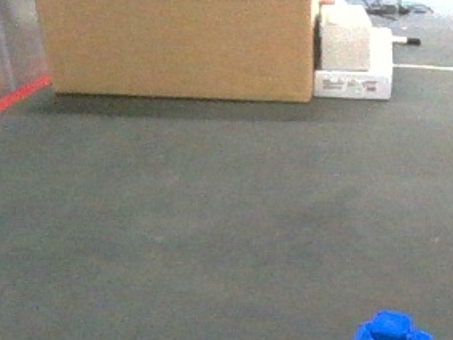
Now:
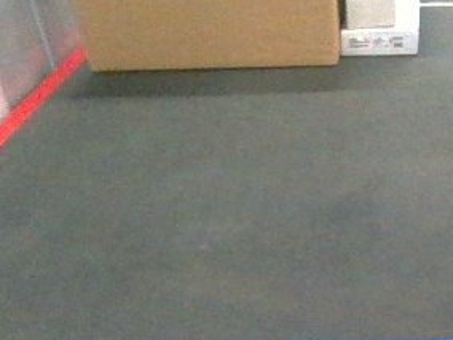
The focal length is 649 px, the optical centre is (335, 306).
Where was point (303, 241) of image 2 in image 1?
[270, 240]
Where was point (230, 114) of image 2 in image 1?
[196, 133]
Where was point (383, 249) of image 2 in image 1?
[358, 250]
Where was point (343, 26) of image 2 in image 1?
[317, 67]
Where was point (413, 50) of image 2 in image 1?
[386, 95]
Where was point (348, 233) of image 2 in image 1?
[319, 235]
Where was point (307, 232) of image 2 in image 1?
[274, 232]
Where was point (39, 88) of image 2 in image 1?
out of view
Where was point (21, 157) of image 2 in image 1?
out of view
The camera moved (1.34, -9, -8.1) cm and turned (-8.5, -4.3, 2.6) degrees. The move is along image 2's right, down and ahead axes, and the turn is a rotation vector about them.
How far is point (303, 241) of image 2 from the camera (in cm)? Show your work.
Same point in image 1: (270, 240)
Lens distortion: small
Without the rotation = (270, 240) rotated by (8.5, 4.3, -2.6) degrees = (313, 143)
Disparity in y = 143 - 241 = -98 px
Pixels from centre = 143 - 306 = -163 px
Depth = (focal length * move down - pixels from centre * move ahead) / disparity = (649 * (-9) - (-163) * (-8.1)) / (-98) = (-5841 - 1320.3) / (-98) = -7161.3 / (-98) = 73.1 cm
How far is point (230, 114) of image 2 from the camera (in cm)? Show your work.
Same point in image 1: (196, 133)
Lens distortion: small
Without the rotation = (196, 133) rotated by (8.5, 4.3, -2.6) degrees = (230, 34)
Disparity in y = 34 - 114 = -80 px
Pixels from centre = 34 - 306 = -272 px
Depth = (focal length * move down - pixels from centre * move ahead) / disparity = (649 * (-9) - (-272) * (-8.1)) / (-80) = (-5841 - 2203.2) / (-80) = -8044.2 / (-80) = 100.6 cm
